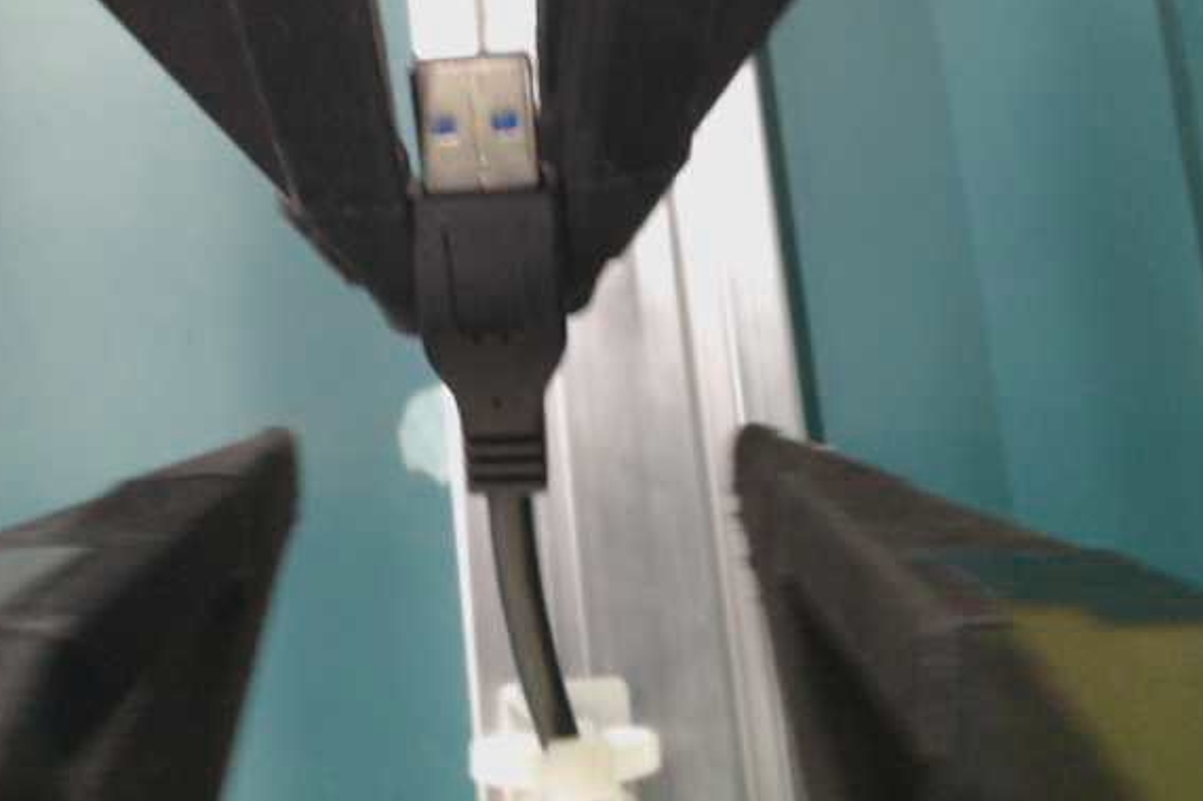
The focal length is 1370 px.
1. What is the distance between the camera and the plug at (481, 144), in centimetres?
14.7
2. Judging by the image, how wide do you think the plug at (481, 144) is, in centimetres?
1.3
